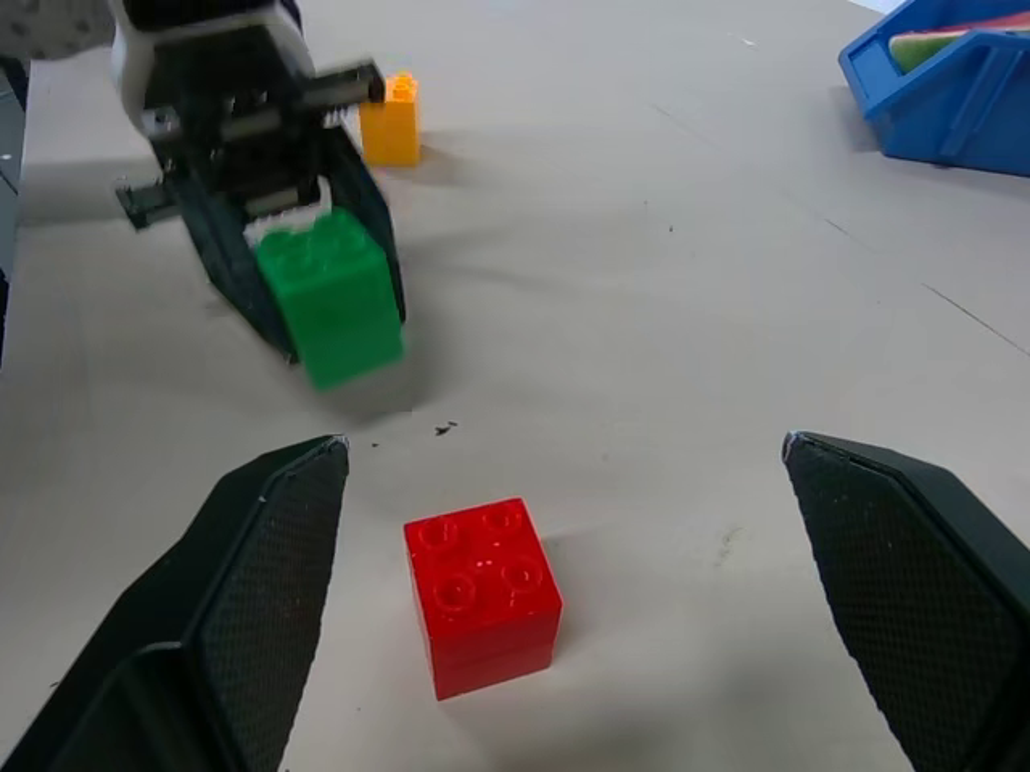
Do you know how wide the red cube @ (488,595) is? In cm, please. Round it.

About 3 cm.

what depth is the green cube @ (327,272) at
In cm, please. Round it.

17 cm from the camera.

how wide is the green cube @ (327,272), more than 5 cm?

No.

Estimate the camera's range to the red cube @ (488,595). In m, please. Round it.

The camera is 0.14 m from the red cube @ (488,595).

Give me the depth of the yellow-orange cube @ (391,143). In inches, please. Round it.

13 in from the camera.

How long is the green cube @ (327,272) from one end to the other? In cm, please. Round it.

Probably 4 cm.

